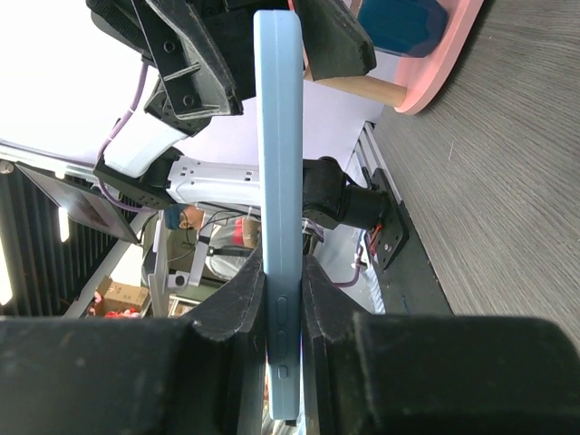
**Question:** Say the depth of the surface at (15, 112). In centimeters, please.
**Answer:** 75.3 cm

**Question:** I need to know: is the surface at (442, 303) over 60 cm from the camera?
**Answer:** no

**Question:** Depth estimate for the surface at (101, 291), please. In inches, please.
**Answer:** 145.6 in

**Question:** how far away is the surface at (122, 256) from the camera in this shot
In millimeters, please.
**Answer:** 4420 mm

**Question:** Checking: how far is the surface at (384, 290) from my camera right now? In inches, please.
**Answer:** 18.9 in

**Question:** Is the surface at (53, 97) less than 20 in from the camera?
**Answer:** no

